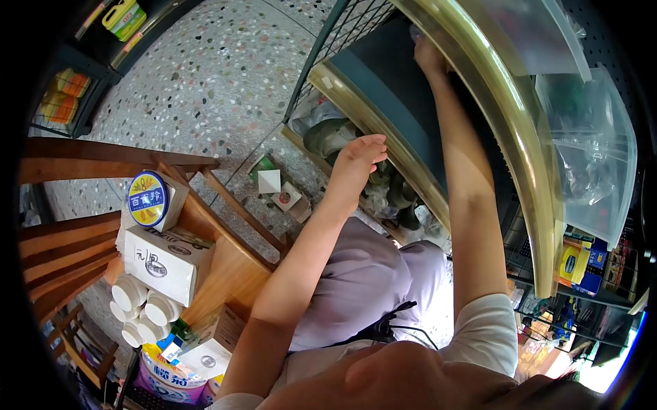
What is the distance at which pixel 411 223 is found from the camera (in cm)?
61.6

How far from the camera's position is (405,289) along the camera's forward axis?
0.336 meters

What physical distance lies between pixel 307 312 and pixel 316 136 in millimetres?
397

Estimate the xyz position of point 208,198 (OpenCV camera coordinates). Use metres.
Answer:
(-0.463, -0.034, 0.649)

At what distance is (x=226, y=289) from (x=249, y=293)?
4.3cm

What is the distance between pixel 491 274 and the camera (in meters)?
0.184

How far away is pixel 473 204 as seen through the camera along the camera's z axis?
0.795ft

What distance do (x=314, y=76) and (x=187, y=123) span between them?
0.587 m

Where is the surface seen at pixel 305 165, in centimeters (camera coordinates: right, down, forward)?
(-11.2, -14.9, 71.5)

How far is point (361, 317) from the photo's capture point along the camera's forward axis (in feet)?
1.106

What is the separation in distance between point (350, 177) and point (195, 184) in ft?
2.070

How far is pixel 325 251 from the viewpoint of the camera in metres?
0.296

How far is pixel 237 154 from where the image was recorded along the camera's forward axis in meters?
0.647

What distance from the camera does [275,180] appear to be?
0.582 metres

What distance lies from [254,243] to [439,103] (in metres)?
0.712

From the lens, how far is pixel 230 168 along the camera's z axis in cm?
65.0

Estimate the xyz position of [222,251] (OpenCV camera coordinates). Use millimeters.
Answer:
(-189, 70, 300)
